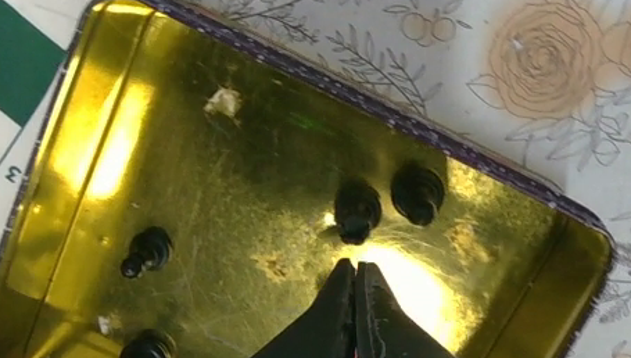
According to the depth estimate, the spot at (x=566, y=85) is 0.211 metres from the camera.
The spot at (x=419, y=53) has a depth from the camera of 0.215 metres.
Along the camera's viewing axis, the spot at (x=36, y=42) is 0.226 metres out.
